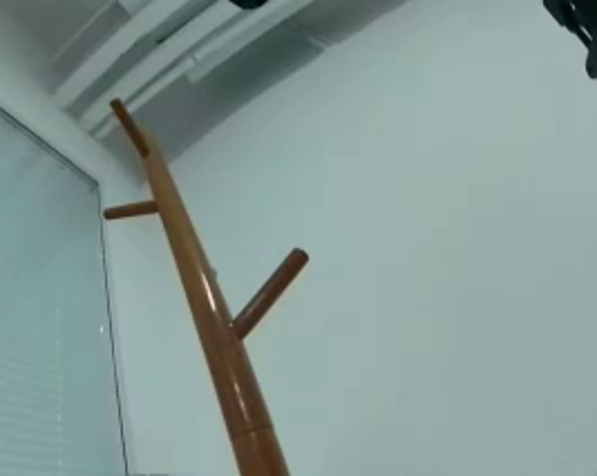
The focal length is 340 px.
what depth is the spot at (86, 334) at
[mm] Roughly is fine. 663
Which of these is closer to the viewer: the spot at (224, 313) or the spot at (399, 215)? spot at (224, 313)
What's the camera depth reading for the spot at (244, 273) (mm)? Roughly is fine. 1064
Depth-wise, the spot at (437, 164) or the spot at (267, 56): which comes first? spot at (437, 164)
